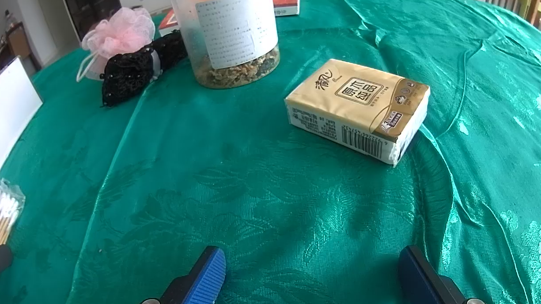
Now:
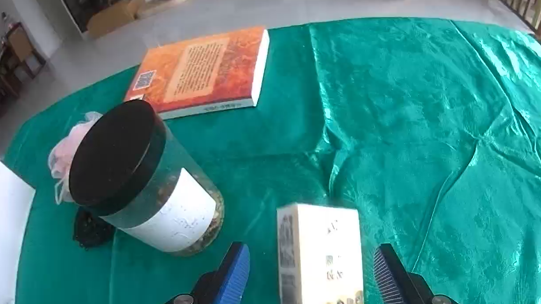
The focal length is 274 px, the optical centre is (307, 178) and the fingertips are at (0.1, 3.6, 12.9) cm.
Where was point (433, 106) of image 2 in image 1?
[442, 24]
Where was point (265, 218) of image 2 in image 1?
[322, 58]
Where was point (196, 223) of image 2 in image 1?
[265, 34]
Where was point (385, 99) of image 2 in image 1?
[404, 17]
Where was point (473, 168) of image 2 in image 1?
[484, 51]
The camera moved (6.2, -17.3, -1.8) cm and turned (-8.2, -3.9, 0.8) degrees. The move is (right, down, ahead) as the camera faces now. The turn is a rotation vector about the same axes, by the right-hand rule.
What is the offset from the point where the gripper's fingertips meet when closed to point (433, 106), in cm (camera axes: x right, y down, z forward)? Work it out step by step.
In image 1: (442, 24)
Lens distortion: too large to triangulate
Depth by eye ≈ 26.7 cm
Right of the camera ≈ 13.7 cm
Down from the camera ≈ -7.8 cm
From the fingertips = (right, down, depth) − fingertips = (13.7, -7.8, 26.7) − (0.1, 3.6, 12.9) = (13.6, -11.4, 13.8) cm
Between the fingers? no
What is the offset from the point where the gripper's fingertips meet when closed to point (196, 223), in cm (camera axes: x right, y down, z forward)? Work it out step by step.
In image 1: (265, 34)
Lens distortion: too large to triangulate
Depth by eye ≈ 20.0 cm
Right of the camera ≈ -8.7 cm
Down from the camera ≈ 3.5 cm
From the fingertips = (right, down, depth) − fingertips = (-8.7, 3.5, 20.0) − (0.1, 3.6, 12.9) = (-8.8, -0.1, 7.1) cm
Between the fingers? no
